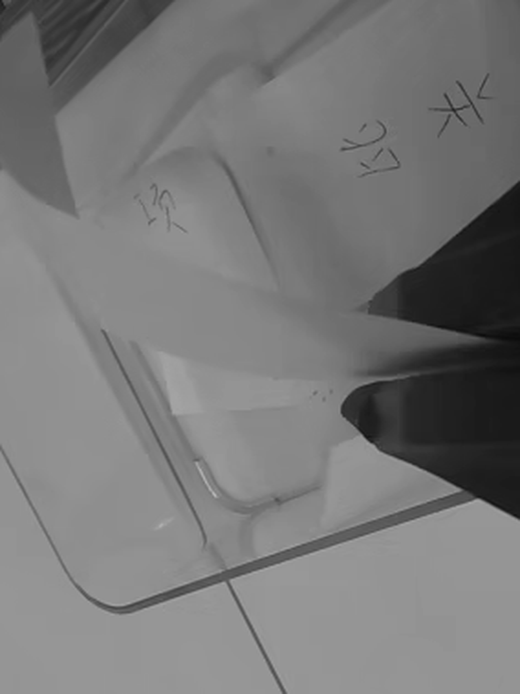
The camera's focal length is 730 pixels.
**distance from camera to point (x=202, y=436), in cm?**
The distance from the camera to point (x=202, y=436) is 22.3 cm.

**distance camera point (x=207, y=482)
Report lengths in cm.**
The z-distance from the camera to point (x=207, y=482) is 22.4 cm.

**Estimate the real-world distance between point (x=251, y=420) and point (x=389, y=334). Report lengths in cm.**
Point (x=251, y=420) and point (x=389, y=334) are 13.7 cm apart.

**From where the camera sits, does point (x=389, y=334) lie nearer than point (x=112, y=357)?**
Yes

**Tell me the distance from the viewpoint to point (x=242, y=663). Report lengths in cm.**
Point (x=242, y=663) is at a depth of 22.5 cm.

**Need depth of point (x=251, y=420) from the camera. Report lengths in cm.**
The z-distance from the camera to point (x=251, y=420) is 20.9 cm.

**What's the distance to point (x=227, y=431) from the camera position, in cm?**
The camera is separated from point (x=227, y=431) by 21.6 cm.

